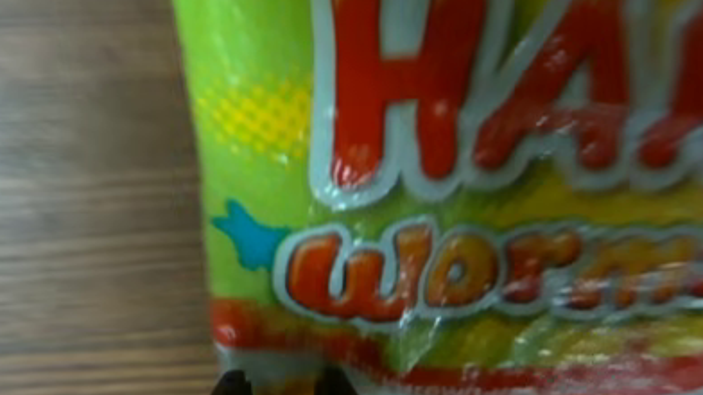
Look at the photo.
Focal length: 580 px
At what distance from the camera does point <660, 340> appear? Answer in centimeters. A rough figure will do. Approximately 12 cm.
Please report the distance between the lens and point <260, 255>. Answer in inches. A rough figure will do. Approximately 4 in.
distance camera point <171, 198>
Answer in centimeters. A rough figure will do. Approximately 9 cm.
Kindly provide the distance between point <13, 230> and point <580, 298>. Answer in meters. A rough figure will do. Approximately 0.10 m.
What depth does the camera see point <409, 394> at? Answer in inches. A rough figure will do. Approximately 4 in.
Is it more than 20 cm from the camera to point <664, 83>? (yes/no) No.
